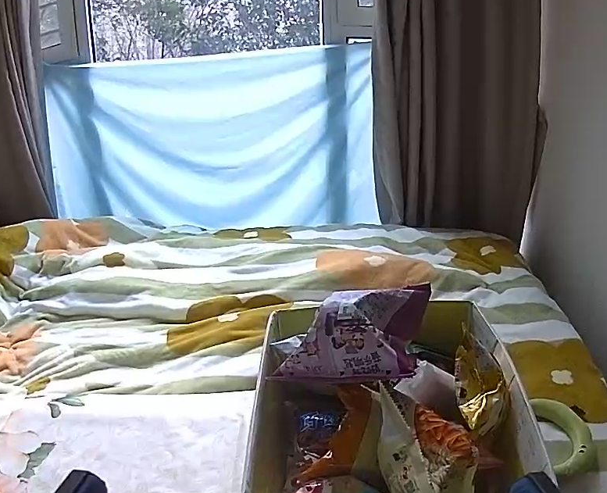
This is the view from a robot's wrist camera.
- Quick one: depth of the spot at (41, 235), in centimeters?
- about 142.3 cm
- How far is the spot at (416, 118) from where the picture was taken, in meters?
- about 1.509 m
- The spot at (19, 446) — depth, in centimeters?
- about 52.5 cm
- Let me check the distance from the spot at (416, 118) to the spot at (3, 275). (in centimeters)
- about 139.5 cm
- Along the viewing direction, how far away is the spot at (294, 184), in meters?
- about 1.816 m
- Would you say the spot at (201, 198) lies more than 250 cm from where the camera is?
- no
